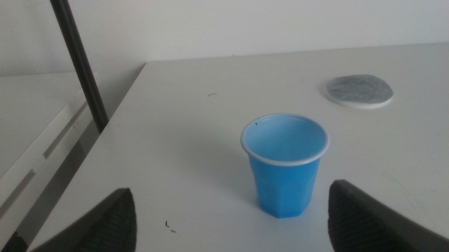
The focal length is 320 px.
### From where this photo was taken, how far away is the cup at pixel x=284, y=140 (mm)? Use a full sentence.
From the viewpoint of this photo, the cup at pixel x=284, y=140 is 302 millimeters away.

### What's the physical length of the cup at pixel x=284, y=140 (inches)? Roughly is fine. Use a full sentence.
The physical length of the cup at pixel x=284, y=140 comes to roughly 4 inches.

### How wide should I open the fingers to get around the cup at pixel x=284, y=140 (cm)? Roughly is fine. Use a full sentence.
The estimated width of the cup at pixel x=284, y=140 is 6 centimeters.

